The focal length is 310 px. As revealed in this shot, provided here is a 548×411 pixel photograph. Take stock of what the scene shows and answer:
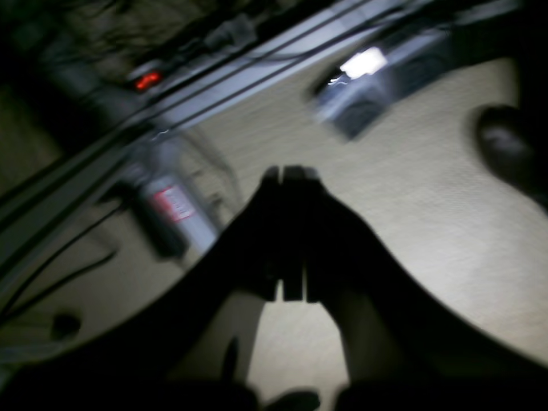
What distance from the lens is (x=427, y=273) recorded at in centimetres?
75.0

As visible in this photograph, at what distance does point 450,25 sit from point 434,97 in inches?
4.97

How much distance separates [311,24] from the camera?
45.1 cm

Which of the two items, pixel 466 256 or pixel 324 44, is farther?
pixel 466 256

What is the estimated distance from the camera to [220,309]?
0.061m

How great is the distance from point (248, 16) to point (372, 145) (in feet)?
1.019

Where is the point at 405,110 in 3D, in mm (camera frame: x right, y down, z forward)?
(243, -175, 558)

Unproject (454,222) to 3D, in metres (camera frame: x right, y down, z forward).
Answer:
(0.408, 0.038, 0.676)

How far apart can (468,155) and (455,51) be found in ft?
0.729

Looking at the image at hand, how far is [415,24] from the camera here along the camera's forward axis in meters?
0.442

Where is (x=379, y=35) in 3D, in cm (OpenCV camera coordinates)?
(15.8, -25.4, 45.5)

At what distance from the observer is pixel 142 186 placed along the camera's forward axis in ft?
1.967

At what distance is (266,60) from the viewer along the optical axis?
475 mm

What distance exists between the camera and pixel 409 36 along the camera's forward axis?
45.3cm

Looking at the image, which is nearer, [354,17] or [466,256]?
[354,17]

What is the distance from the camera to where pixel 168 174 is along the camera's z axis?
1.936 ft

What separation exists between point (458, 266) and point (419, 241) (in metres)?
0.140

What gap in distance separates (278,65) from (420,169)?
0.351 m

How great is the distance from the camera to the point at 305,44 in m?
0.465

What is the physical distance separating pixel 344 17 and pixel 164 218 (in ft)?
1.549
